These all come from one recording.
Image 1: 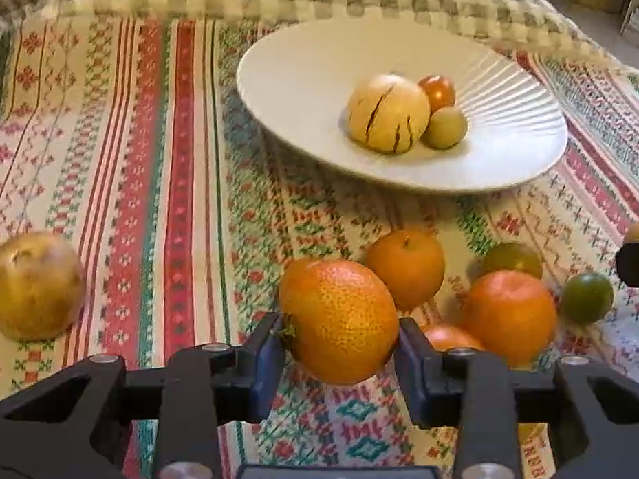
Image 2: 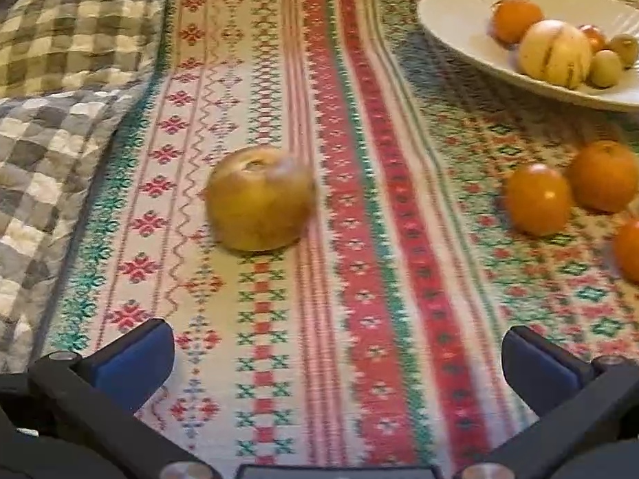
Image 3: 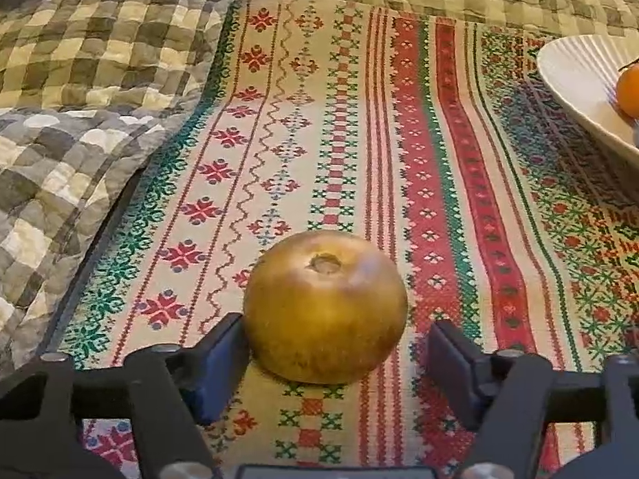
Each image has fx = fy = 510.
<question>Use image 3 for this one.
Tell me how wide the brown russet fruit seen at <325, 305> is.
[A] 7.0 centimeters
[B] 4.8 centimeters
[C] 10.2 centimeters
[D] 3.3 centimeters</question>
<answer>[B] 4.8 centimeters</answer>
